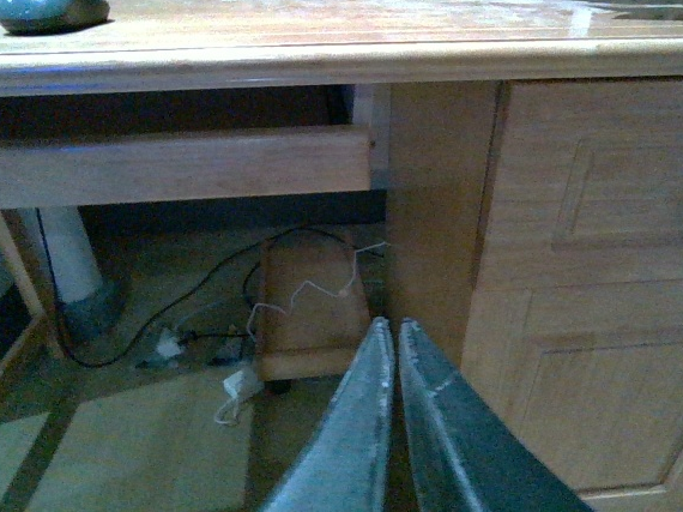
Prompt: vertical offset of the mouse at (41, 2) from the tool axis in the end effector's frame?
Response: up: 39 millimeters

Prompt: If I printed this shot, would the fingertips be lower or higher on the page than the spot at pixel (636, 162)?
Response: lower

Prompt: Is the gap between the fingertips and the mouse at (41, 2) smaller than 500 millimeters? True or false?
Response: true

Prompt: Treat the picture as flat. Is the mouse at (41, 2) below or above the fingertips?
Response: above

